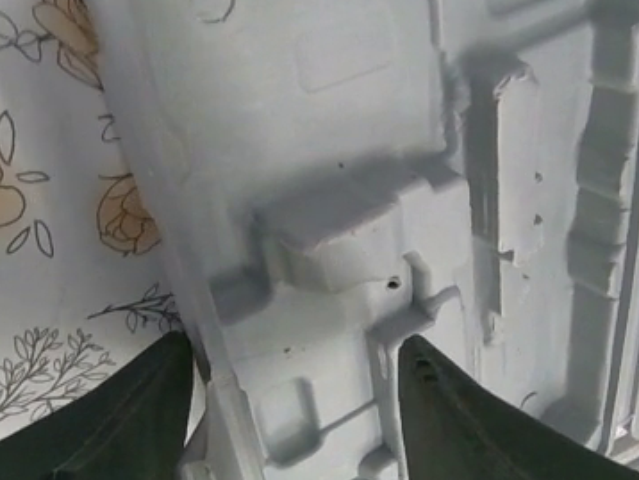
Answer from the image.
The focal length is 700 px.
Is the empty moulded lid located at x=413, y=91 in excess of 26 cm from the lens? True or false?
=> False
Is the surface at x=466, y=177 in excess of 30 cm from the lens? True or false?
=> False
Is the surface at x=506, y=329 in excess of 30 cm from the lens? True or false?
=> False
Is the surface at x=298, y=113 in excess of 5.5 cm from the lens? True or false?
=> True
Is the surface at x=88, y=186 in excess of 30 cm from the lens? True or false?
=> False
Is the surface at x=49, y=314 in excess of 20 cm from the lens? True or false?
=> False
